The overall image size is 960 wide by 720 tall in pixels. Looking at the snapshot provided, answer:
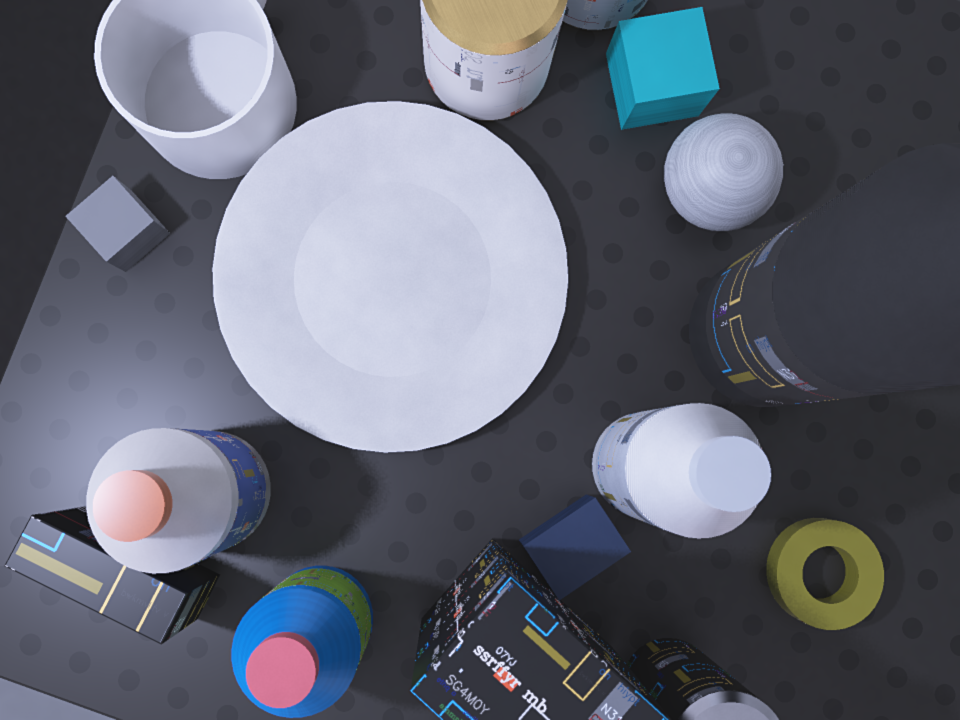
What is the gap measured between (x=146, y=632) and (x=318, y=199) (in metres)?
0.254

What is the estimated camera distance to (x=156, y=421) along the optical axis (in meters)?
0.586

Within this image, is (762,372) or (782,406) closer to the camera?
(762,372)

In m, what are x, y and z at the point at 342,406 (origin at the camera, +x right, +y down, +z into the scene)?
(-0.078, 0.026, 0.578)

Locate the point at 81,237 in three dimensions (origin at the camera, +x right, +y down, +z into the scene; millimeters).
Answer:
(-231, -71, 594)

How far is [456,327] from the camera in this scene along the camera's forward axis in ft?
1.942

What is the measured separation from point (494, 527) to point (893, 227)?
0.306 m

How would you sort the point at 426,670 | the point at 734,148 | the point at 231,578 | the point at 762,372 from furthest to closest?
the point at 231,578, the point at 734,148, the point at 762,372, the point at 426,670

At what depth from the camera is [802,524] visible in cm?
58.0

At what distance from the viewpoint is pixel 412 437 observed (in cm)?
57.2

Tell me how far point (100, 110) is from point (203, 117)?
0.749 meters

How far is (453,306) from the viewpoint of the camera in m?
0.593

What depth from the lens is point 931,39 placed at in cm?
62.0

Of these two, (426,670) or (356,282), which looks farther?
(356,282)

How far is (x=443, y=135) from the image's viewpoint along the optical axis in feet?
1.934

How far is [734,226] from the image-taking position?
0.567 meters

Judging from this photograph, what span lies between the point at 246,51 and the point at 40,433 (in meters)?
0.251
